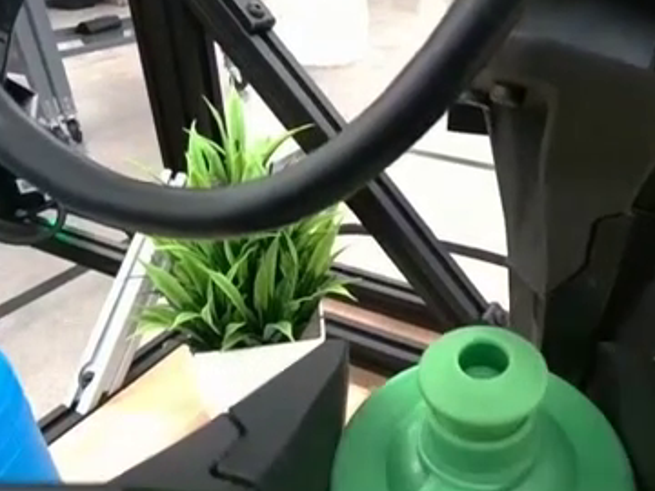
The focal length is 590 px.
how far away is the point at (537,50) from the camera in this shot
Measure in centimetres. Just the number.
8.2

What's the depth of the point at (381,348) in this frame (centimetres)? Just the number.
37.2

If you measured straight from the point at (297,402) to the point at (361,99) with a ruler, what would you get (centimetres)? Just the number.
347.3

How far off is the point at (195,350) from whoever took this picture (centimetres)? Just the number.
29.9

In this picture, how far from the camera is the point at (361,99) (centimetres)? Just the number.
343.8

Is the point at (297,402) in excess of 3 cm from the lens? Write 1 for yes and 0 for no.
1

